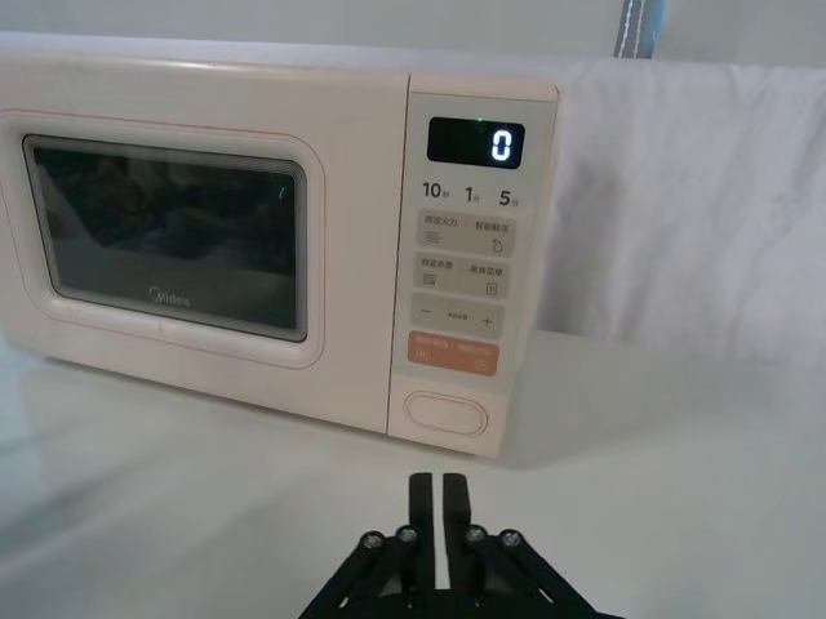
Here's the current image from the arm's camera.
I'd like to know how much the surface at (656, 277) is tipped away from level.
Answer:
roughly 87 degrees
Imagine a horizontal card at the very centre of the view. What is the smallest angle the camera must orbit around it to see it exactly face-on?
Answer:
roughly 67 degrees
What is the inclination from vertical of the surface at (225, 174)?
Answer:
roughly 5 degrees
